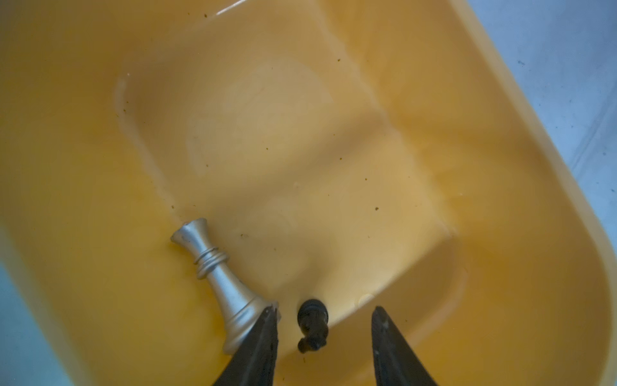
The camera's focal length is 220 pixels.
Input: distance left right from fingers to the black pawn at pixel x=312, y=326?
Output: Left: 0.2 centimeters
Input: Quick sanity check: is the storage box at pixel x=366, y=100 closer than 5.2 centimeters to the end effector tips?
Output: Nope
Input: How much should the hand move up or down, in its own frame, to line up with the black pawn at pixel x=312, y=326?
Output: Down: 1.8 centimeters
Input: Let me know the depth of the black pawn at pixel x=312, y=326.
Output: 11.0 centimeters
